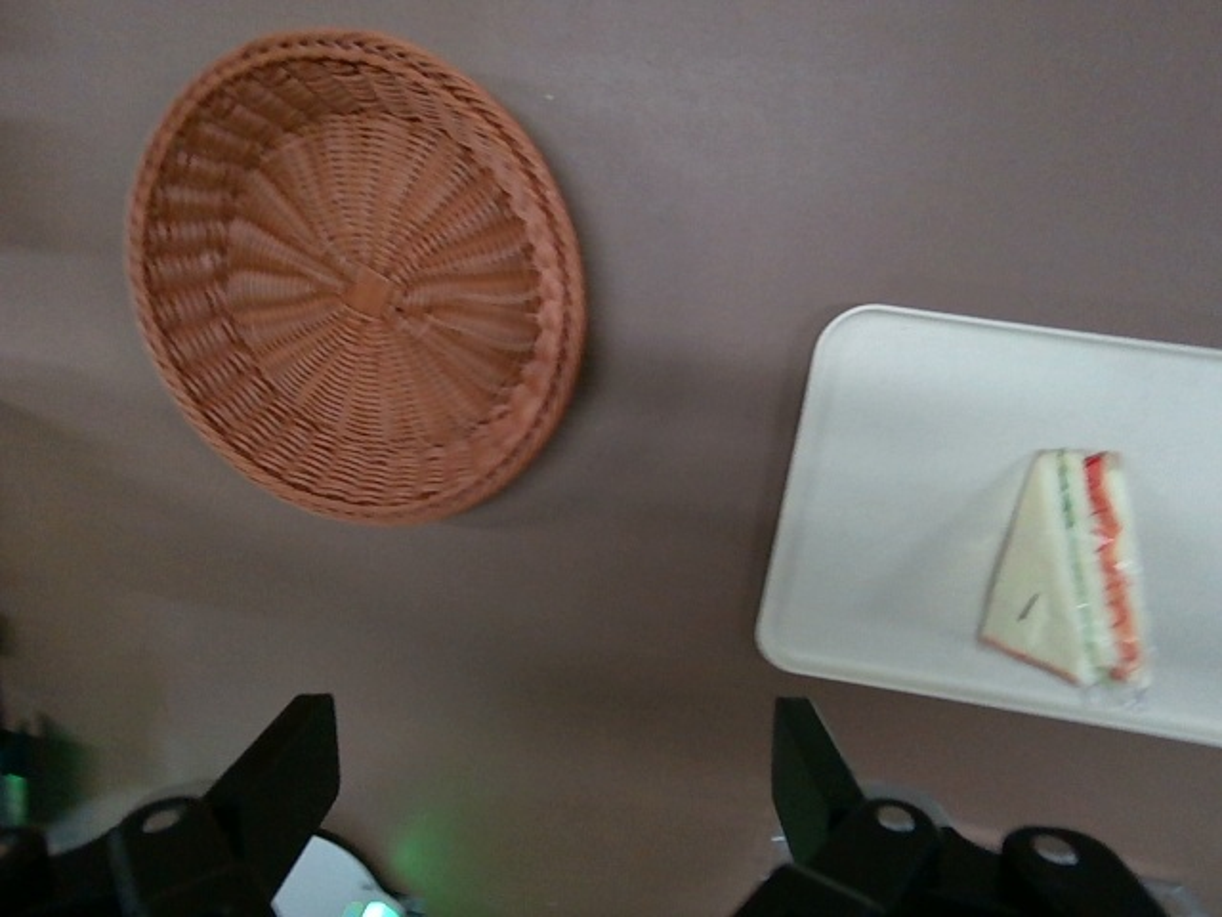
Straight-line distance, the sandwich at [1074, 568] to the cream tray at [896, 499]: 10.9 cm.
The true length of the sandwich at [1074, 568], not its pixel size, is 14.3 cm.
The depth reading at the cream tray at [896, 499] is 49.6 cm.
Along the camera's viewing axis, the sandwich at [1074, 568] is 43.7 cm out.
